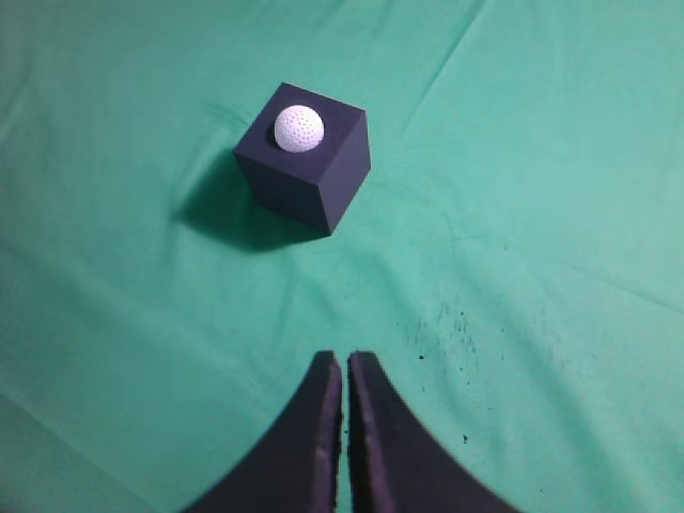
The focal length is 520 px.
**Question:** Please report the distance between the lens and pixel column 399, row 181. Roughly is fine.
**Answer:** 49 cm.

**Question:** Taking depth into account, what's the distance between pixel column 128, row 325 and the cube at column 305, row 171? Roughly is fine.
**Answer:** 20 cm.

